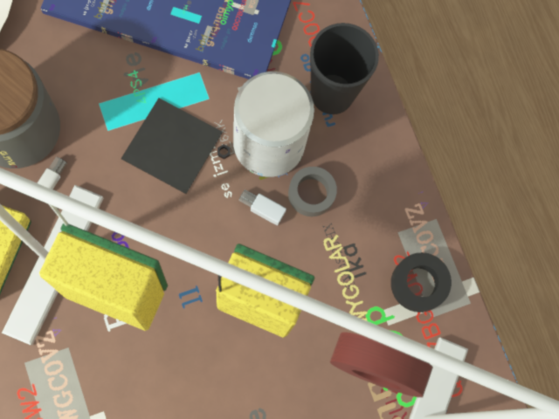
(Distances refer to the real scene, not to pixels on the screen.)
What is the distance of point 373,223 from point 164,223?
0.213 metres

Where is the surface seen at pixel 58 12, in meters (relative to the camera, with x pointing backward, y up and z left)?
(-0.944, 0.206, 0.231)

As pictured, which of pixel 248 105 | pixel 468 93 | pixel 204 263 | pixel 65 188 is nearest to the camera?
pixel 204 263

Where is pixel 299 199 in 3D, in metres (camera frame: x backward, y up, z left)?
(-0.905, 0.010, -0.020)

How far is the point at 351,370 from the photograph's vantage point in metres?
0.558

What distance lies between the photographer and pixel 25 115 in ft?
2.677

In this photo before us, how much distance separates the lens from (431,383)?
87.5cm

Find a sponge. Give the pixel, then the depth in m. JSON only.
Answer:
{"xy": [259, 303], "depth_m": 0.603}

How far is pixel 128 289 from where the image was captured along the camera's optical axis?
23.20 inches

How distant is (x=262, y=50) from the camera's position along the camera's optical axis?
94.7 centimetres

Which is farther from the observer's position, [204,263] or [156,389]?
[156,389]

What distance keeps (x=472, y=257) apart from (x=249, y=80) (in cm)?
107.1

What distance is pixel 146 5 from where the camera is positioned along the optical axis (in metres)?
0.952

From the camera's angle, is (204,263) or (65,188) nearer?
(204,263)

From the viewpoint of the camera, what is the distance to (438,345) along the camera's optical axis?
886mm

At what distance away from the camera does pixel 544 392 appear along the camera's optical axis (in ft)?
5.719

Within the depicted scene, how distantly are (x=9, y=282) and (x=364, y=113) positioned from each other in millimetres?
400

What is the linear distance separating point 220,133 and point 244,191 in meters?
0.068

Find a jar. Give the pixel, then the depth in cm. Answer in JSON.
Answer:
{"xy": [2, 107], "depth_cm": 81.2}
